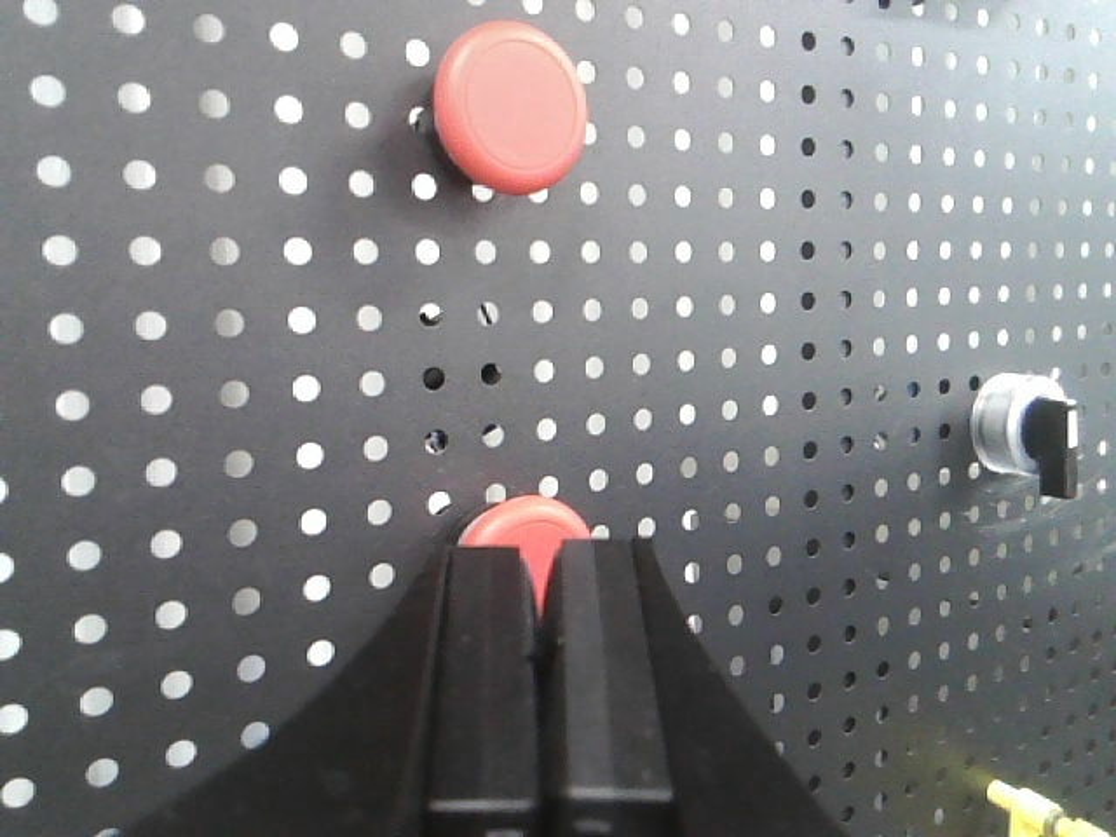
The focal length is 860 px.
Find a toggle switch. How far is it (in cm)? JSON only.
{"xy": [1024, 417], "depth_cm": 29.5}
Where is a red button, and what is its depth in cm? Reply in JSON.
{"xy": [510, 95], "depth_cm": 18.5}
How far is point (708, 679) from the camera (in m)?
0.086
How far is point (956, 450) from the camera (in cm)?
30.3
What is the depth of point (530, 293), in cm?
22.1
